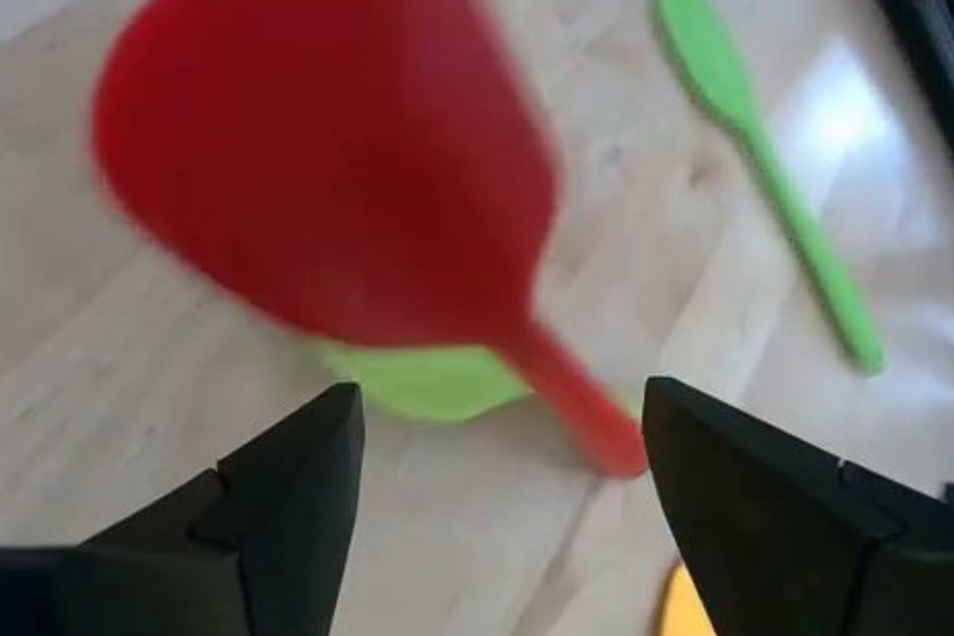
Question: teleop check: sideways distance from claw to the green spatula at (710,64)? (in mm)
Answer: right by 100

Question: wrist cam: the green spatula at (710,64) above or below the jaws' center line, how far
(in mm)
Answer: up by 48

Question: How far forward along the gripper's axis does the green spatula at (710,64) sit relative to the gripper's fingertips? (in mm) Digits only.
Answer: 185

